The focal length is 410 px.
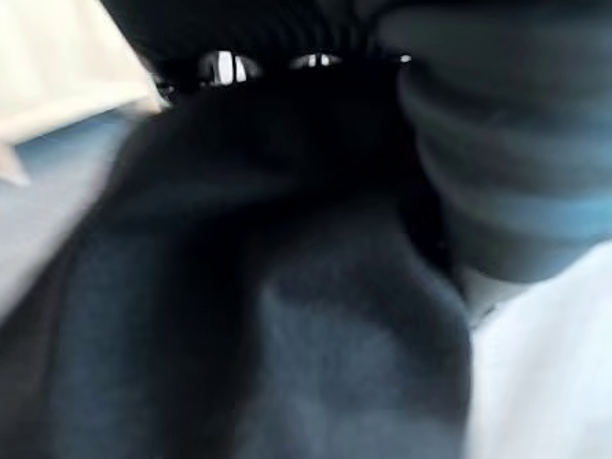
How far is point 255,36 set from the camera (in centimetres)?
8.5

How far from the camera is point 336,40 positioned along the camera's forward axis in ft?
0.267

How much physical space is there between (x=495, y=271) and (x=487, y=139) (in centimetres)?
2.6

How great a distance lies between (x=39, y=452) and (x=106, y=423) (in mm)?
15

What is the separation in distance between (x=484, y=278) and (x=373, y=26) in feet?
0.154

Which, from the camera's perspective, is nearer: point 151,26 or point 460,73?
point 460,73

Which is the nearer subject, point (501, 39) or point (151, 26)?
point (501, 39)

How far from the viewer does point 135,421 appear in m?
0.089

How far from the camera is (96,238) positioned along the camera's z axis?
0.087 m

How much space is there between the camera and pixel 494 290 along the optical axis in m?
0.073

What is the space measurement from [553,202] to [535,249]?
1.1cm

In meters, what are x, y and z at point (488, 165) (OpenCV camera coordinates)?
(0.028, -0.010, 0.062)

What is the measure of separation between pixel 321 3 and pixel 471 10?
0.091 ft

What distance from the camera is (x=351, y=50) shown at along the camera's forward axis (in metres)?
0.083

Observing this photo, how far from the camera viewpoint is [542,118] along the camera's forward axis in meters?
0.055

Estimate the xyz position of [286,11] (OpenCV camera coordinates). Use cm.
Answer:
(-0.4, -4.2, 8.0)

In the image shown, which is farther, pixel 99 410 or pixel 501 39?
pixel 99 410

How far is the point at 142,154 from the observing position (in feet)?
0.285

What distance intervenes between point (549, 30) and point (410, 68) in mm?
21

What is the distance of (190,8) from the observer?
0.273ft

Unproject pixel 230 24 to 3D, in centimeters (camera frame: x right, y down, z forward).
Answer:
(-1.5, -4.1, 8.4)
